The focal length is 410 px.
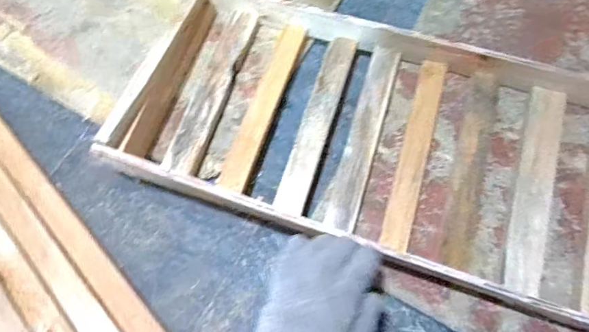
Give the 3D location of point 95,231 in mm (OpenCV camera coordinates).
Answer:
(-265, 86, 555)

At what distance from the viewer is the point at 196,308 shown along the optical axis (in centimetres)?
52.2

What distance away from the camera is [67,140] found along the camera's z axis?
23.94 inches

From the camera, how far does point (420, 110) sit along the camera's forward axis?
1.811 ft

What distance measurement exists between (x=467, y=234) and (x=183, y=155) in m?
0.372

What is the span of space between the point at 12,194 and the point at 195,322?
309 mm

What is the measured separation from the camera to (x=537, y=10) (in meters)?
0.597

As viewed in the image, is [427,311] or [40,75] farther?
[40,75]

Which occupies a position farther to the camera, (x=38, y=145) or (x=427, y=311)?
(x=38, y=145)

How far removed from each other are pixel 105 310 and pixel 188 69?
1.115ft

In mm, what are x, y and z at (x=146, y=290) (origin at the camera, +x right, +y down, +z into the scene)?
(-188, 157, 534)

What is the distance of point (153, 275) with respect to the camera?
0.540 metres

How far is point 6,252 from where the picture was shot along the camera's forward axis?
0.541 m

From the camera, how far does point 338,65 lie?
1.894ft

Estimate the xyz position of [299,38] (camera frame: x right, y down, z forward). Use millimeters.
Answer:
(8, -191, 600)

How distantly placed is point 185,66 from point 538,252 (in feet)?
1.720

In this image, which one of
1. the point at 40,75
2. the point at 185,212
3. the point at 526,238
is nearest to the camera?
the point at 526,238

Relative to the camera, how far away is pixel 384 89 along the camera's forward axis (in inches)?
22.37

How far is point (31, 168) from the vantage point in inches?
22.93

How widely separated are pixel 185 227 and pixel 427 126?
0.350 meters

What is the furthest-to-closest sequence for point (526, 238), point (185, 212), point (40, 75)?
point (40, 75), point (185, 212), point (526, 238)

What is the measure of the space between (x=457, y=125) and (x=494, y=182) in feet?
0.289

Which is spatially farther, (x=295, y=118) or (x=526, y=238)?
(x=295, y=118)
